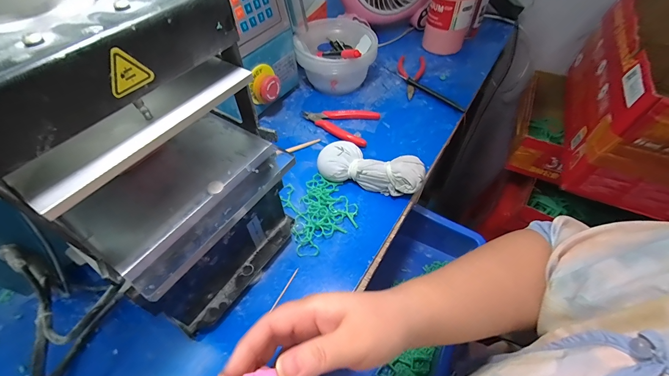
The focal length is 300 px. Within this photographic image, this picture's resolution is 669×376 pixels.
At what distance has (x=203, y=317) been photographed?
0.973ft

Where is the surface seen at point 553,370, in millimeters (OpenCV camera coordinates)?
(140, 116, 192)

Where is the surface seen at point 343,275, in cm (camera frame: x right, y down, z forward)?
(1.0, 9.7, 33.1)

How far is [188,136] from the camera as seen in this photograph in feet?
0.839

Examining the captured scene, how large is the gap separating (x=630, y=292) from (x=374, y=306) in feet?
0.554

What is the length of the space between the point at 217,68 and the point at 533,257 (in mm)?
328

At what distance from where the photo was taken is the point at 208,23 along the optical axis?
0.168m

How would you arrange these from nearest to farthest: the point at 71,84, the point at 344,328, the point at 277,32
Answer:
1. the point at 71,84
2. the point at 344,328
3. the point at 277,32

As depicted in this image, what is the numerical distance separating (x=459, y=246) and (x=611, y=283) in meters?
0.244

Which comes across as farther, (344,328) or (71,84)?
(344,328)

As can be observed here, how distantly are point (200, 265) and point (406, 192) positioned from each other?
0.804ft

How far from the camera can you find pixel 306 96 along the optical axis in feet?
1.756

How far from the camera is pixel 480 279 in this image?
269mm

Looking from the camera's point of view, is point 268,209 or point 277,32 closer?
point 268,209

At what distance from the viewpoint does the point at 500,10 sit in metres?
0.655

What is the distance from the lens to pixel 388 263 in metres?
0.468

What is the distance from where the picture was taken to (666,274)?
0.185 meters

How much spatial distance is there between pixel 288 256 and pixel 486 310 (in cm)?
20.7

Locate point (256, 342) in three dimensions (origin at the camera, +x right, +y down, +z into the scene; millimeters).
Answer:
(-54, 107, 209)

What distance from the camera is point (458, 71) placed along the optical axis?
563 millimetres

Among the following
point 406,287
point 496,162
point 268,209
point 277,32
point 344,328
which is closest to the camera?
point 344,328

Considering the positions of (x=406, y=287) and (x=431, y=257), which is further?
(x=431, y=257)

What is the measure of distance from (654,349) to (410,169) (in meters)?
0.251
